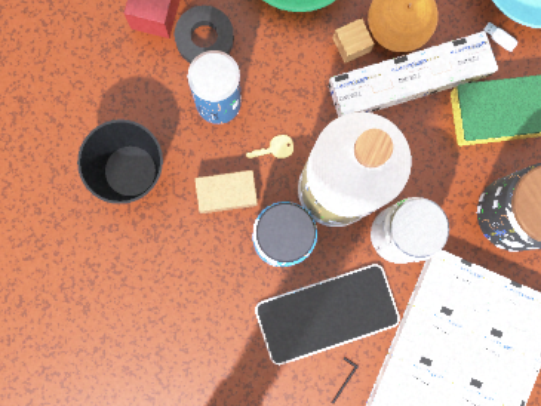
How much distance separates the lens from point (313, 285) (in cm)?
97.3

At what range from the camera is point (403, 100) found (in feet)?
3.231

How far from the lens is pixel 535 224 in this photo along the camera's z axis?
2.799ft

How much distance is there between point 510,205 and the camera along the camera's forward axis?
0.871 metres

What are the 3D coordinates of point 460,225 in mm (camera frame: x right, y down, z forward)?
(219, 26, 991)

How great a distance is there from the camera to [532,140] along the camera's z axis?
100.2 centimetres

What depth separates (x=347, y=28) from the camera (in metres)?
0.975

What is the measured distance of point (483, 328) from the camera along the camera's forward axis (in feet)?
3.112

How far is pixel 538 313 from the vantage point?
37.46 inches

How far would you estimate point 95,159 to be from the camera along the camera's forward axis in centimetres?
94.9
